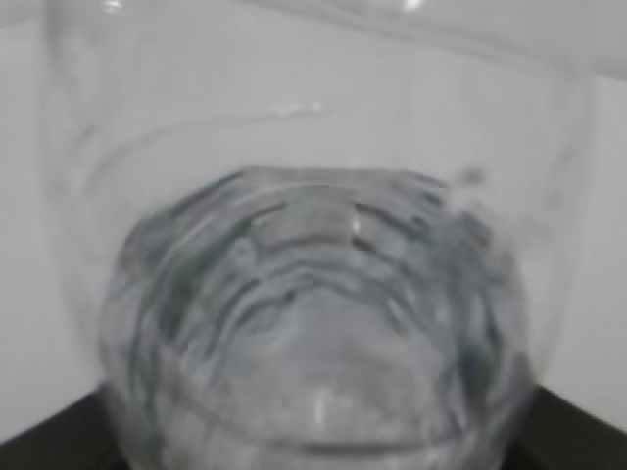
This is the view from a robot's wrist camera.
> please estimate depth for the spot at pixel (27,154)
26.2 centimeters
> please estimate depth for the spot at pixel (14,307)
18.6 centimeters
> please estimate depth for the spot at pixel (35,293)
19.3 centimeters
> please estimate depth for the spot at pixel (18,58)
33.0 centimeters
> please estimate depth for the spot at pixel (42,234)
21.9 centimeters
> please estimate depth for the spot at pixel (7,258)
20.4 centimeters
